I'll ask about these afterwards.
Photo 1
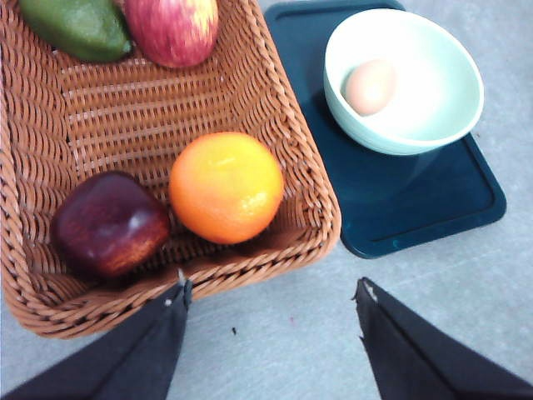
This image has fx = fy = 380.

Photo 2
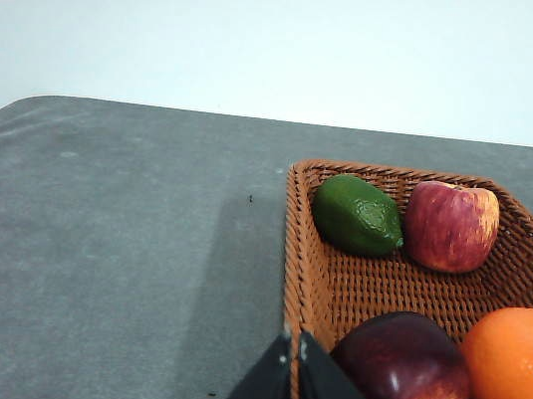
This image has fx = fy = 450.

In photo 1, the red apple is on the left.
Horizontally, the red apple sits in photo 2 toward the right.
